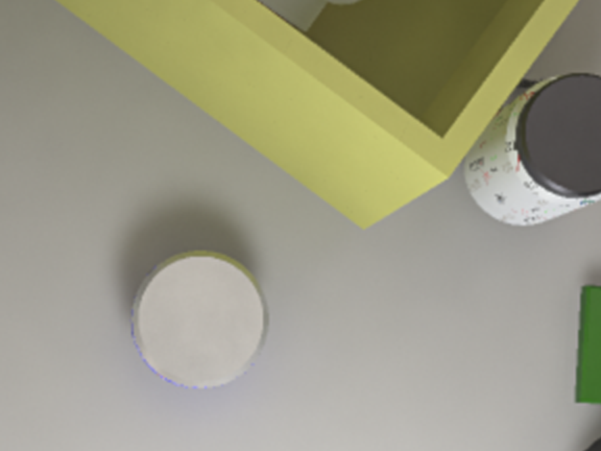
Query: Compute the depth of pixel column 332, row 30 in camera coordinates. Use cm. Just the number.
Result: 89.8
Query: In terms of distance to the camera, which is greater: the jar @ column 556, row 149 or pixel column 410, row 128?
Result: jar @ column 556, row 149
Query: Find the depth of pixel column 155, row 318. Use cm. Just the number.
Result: 82.8
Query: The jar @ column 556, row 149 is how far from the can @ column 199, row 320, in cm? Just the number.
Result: 23.2
